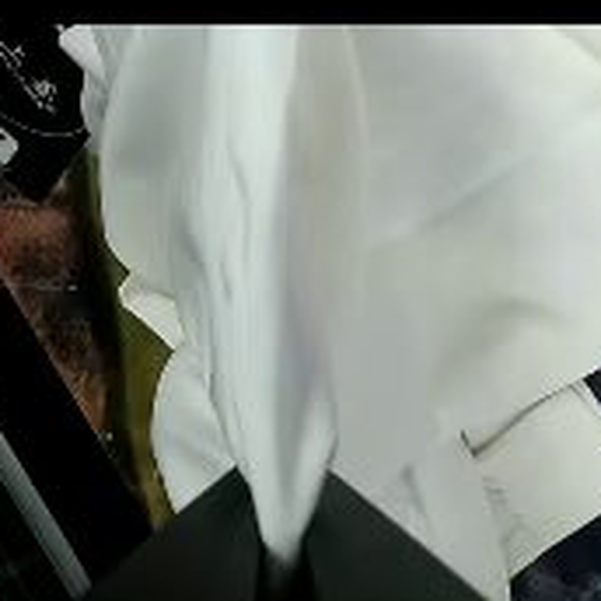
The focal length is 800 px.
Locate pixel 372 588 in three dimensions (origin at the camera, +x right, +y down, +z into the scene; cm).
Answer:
(1.1, 4.6, 12.4)

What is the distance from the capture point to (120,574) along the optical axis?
0.129 meters

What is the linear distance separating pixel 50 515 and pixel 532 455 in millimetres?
234

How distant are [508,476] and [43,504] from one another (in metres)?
0.225

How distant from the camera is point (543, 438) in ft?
1.148

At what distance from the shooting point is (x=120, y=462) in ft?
1.269

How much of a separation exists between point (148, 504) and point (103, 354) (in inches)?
3.05

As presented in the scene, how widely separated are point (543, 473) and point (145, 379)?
0.188 meters

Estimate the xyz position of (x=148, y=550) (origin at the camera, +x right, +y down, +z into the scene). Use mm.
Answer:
(-27, 45, 141)

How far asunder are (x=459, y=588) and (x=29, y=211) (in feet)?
1.049

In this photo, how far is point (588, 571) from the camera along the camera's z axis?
1.206 feet

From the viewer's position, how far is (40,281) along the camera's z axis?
0.389m

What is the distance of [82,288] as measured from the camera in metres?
0.387

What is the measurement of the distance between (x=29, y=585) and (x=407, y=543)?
12.38 inches

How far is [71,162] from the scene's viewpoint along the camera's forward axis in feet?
1.261

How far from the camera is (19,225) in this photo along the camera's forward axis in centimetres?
38.9

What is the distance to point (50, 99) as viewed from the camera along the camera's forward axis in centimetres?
38.3

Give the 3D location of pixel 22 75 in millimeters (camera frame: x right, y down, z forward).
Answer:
(-132, -107, 383)
